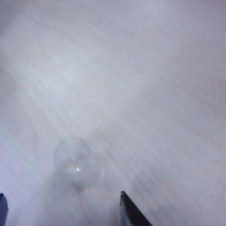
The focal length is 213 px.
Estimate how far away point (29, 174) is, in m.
0.138
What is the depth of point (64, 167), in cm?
13.4
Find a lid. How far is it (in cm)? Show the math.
Pixel: (77, 161)
Edges: (62, 140), (91, 185)
Size in pixels = sqrt((91 - 62)**2 + (185 - 140)**2) = 54 px
Real size ~ 3.5 cm
Depth = focal length * real size / size in pixels = 213 * 3.5 / 54 = 13.8 cm
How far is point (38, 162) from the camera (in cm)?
14.0
